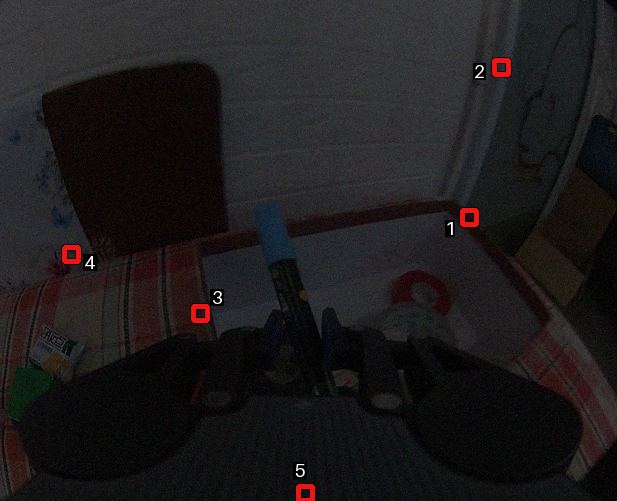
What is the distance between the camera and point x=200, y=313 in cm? 29.8
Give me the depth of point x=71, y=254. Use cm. 31.6
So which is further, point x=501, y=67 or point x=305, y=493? point x=501, y=67
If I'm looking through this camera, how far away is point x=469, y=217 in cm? 28.8
